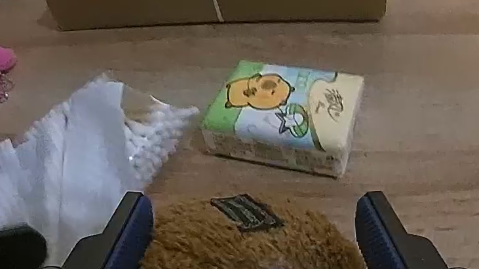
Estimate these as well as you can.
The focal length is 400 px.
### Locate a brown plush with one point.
(246, 256)

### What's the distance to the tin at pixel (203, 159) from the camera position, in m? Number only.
not visible

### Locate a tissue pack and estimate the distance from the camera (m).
(286, 118), 0.171 m

